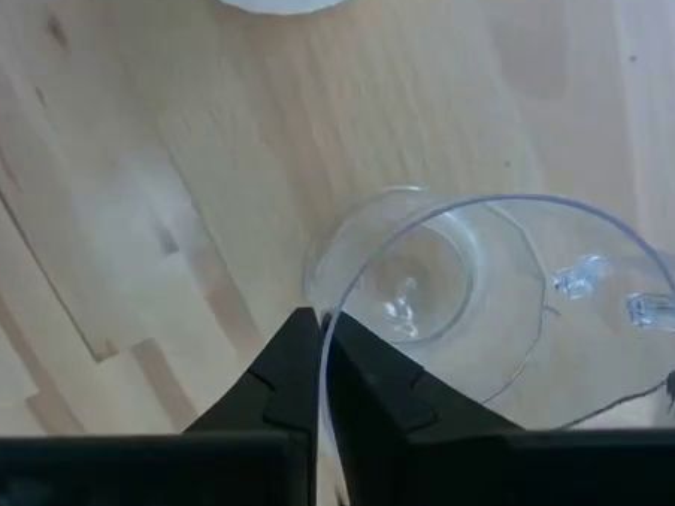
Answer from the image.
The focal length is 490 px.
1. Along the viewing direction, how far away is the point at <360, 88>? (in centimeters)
Approx. 16.7 centimeters.
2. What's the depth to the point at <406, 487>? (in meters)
Approx. 0.062 meters.
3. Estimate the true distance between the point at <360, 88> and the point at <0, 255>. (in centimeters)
Approx. 26.5 centimeters.
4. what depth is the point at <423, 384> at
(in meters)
Approx. 0.073 meters.
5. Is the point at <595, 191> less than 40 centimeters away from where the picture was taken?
Yes.
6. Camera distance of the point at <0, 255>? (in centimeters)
Approx. 29.2 centimeters.
